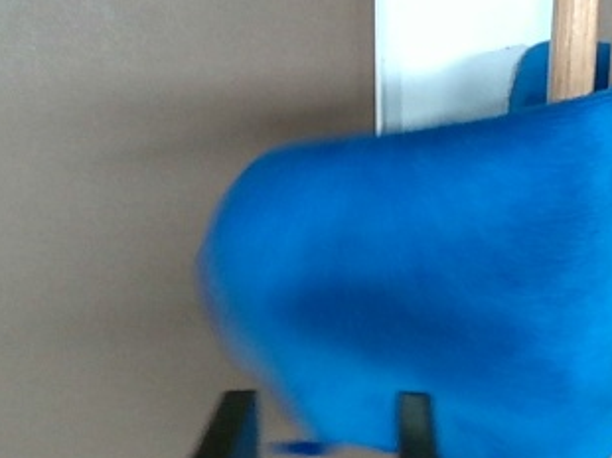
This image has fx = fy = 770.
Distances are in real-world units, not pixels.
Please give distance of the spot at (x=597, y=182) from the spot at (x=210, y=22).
About 7.9 inches
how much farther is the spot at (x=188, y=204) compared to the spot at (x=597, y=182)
About 5.4 inches
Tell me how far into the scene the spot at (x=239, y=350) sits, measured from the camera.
About 15.4 inches
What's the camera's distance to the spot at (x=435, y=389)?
About 10.5 inches
